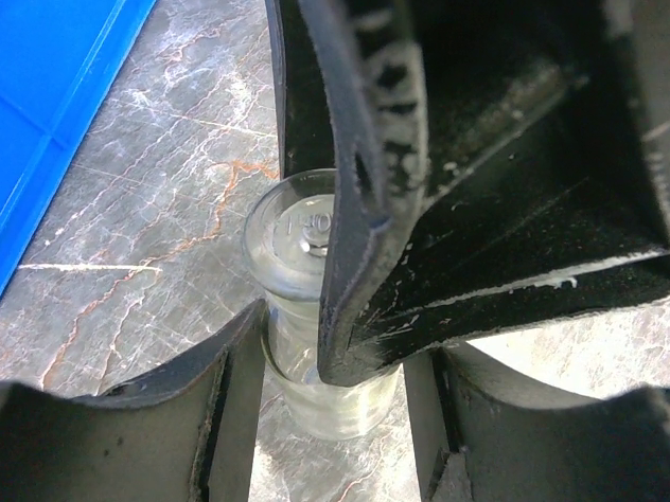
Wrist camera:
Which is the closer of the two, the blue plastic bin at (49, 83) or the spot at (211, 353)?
The spot at (211, 353), by the look of it.
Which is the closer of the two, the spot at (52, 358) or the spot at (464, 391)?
The spot at (464, 391), by the look of it.
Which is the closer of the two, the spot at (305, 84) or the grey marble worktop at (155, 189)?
The spot at (305, 84), by the look of it.
